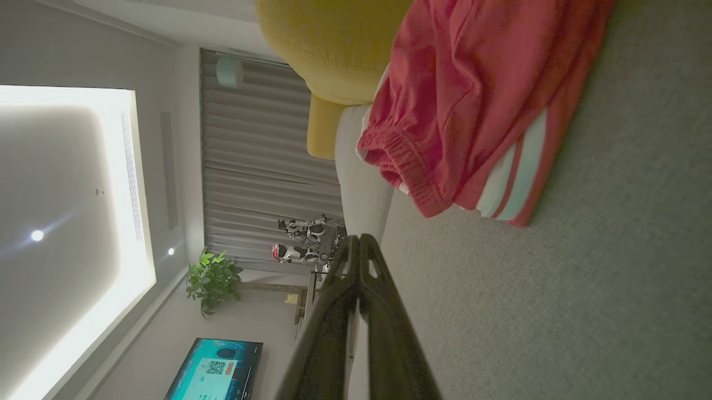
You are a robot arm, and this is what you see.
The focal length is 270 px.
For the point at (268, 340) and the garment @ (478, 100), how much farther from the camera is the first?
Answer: 3.00m
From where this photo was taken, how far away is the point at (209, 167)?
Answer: 3.79m
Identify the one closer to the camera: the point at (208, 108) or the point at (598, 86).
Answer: The point at (598, 86)
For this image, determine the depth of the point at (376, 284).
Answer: 0.08m
